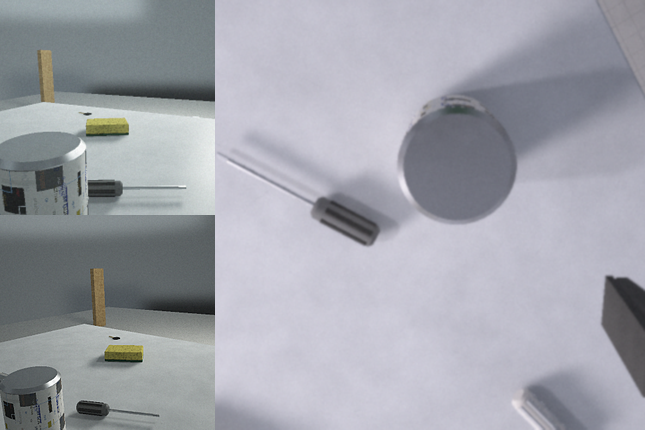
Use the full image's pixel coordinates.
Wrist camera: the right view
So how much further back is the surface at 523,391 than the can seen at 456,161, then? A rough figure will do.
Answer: That's about 15 centimeters.
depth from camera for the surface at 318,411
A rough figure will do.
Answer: 54 centimeters.
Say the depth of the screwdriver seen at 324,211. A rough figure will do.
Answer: 47 centimeters or so.
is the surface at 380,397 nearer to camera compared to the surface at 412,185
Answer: No
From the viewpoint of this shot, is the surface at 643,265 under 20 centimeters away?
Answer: No
